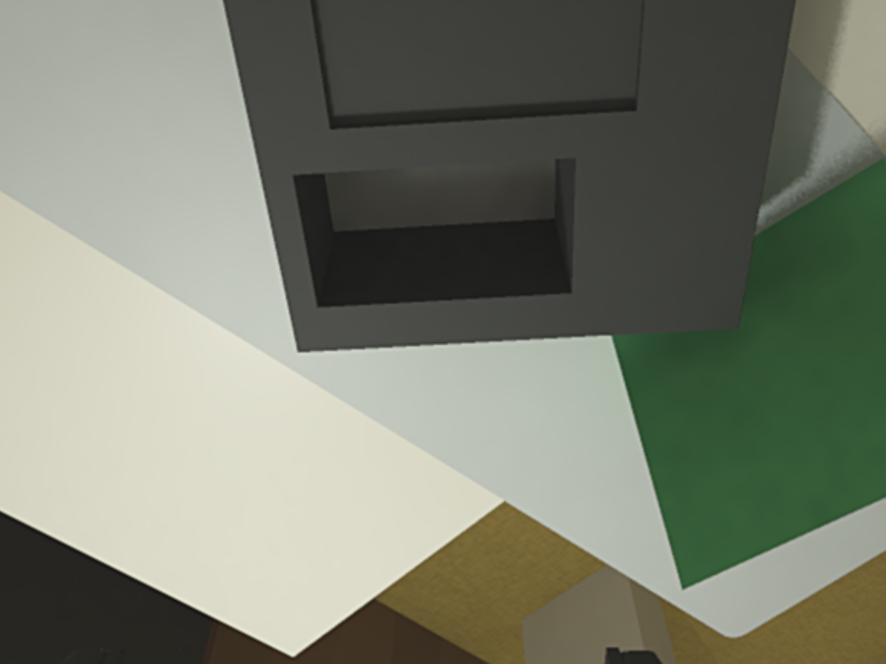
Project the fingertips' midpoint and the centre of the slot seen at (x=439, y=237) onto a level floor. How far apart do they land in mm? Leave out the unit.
50

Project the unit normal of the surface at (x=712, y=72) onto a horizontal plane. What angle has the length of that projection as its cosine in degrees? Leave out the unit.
90

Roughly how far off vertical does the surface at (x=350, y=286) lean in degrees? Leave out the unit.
0

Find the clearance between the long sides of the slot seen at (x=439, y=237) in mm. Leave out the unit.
53

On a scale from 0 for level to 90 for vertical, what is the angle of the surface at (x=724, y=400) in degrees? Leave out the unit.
90

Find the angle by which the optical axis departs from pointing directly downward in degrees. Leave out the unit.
33

